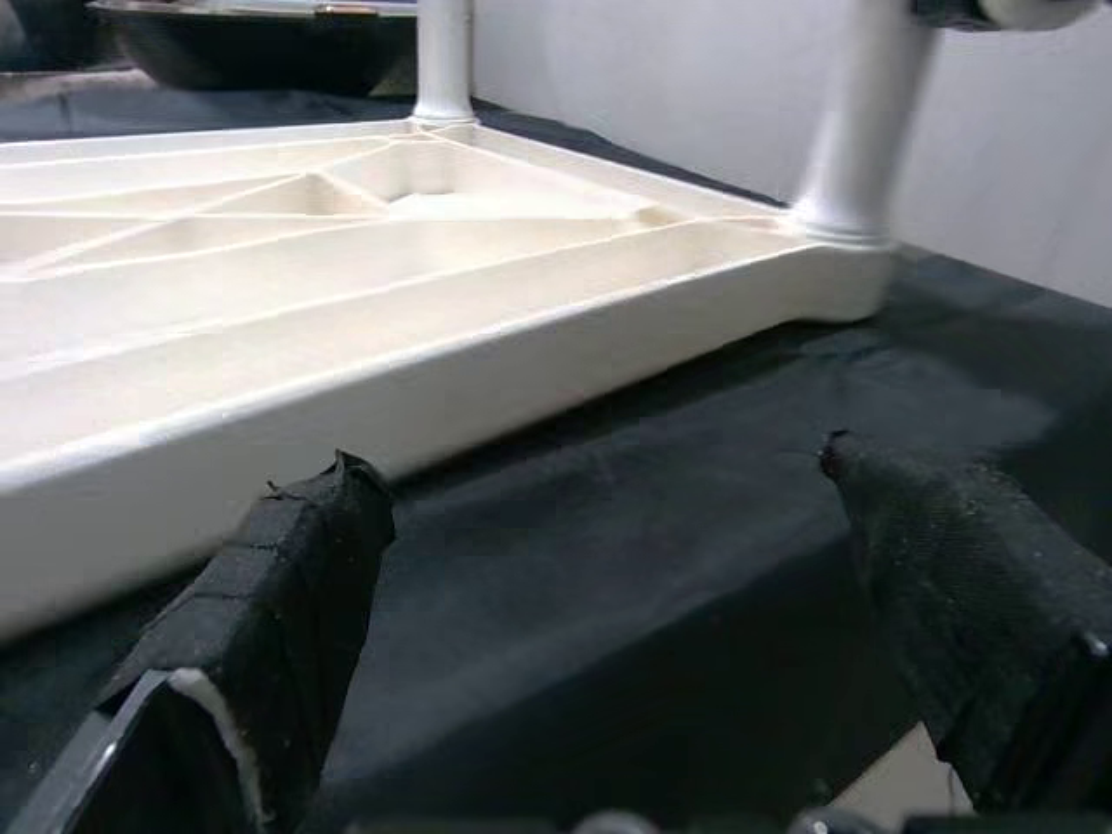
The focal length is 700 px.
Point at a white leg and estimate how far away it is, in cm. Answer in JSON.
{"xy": [890, 47], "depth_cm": 31.4}
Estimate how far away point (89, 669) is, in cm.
14.8
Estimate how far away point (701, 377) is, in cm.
28.1
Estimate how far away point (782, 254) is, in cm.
29.7
